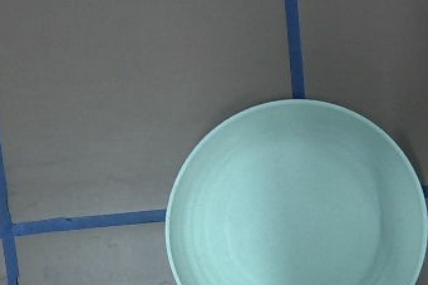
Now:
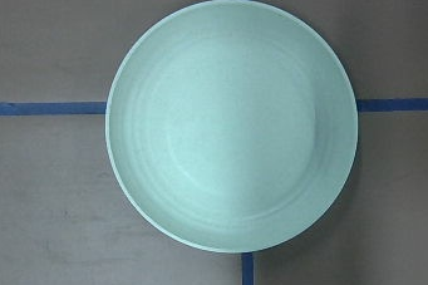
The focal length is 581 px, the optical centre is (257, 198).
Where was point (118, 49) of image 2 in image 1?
[172, 155]
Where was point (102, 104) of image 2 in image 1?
[160, 212]
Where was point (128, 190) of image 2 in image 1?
out of view
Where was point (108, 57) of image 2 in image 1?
[162, 164]
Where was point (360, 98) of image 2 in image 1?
[426, 184]
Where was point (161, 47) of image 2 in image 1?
[216, 151]
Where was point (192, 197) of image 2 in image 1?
out of view
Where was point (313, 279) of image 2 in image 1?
out of view
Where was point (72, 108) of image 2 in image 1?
[129, 218]
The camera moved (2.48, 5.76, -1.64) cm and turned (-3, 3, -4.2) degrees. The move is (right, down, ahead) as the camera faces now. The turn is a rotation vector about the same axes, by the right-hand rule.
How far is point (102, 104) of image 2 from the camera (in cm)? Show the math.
Same point in image 1: (160, 212)
Lens distortion: small
Corrected for the turn = (160, 212) rotated by (3, -3, 4.2) degrees = (129, 173)
Disparity in y = 173 - 104 = 69 px
Pixels from centre = 173 - 198 = -25 px
Depth = (focal length * move down - pixels from centre * move ahead) / disparity = (581 * 5.76 - (-25) * (-1.64)) / 69 = (3346.56 - 41) / 69 = 3305.56 / 69 = 47.9 cm
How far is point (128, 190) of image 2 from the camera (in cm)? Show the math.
Same point in image 1: out of view, so can't triangulate
Estimated depth ~ 46.3 cm
